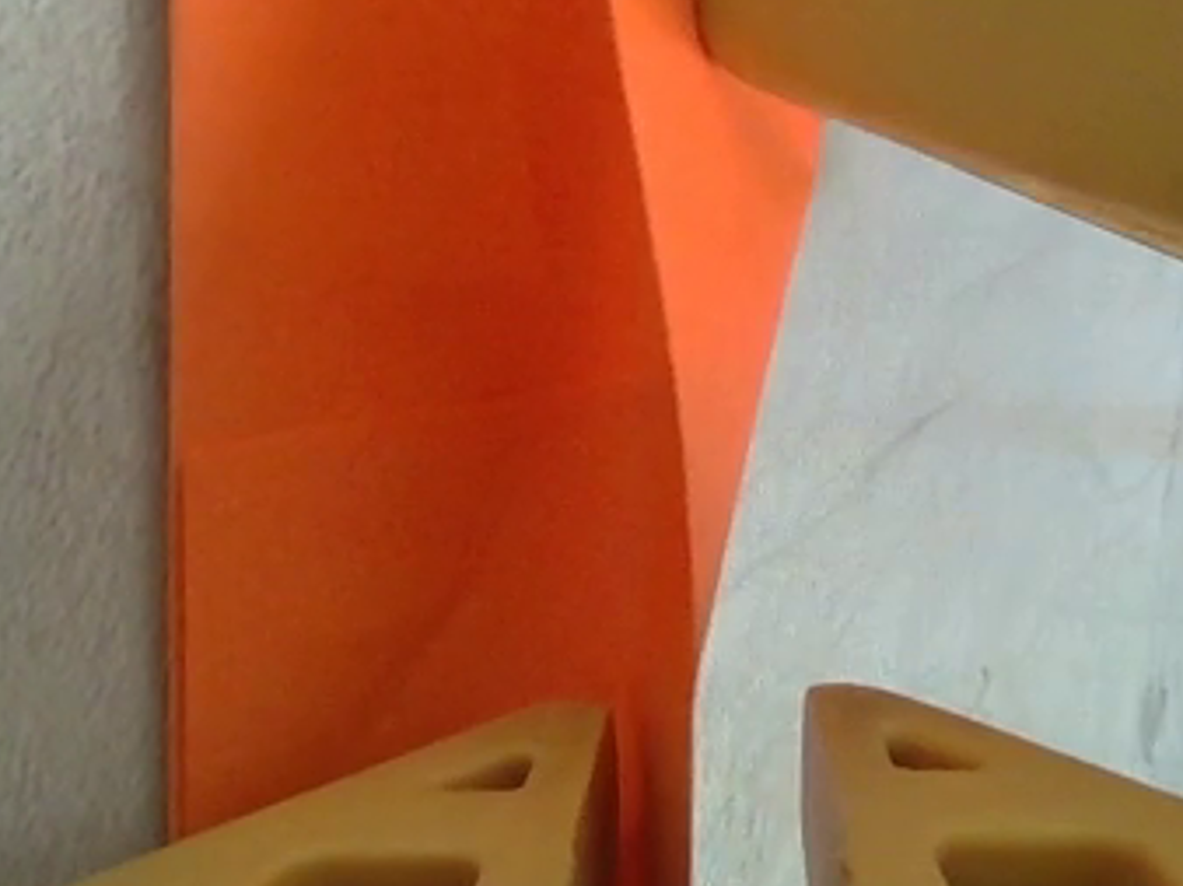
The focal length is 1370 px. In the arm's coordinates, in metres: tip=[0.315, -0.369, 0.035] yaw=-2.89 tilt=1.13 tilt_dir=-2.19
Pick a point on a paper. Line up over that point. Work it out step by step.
Paper: pixel (421, 120)
Where the gripper would land: (686, 747)
Gap right in the image ≈ -0.013 m
Gap up in the image ≈ 0.043 m
Image right, in the arm's axes = (cos(yaw), sin(yaw)) = (cos(-2.89), sin(-2.89)) = (-0.969, -0.249)
Image up, in the arm's axes = (-sin(yaw), cos(yaw)) = (0.249, -0.969)
Move = gap right × image right + gap up × image up = -0.013 × (-0.969, -0.249) + 0.043 × (0.249, -0.969) = (0.023, -0.038) m
Goal = tip + move = (0.315, -0.369) + (0.023, -0.038) = (0.338, -0.407) m
Distance to move = √(0.023² + (-0.038)²) = 0.044 m
Lined up to begin with (within 0.02 m)? 0.044 ≥ 0.02, so no
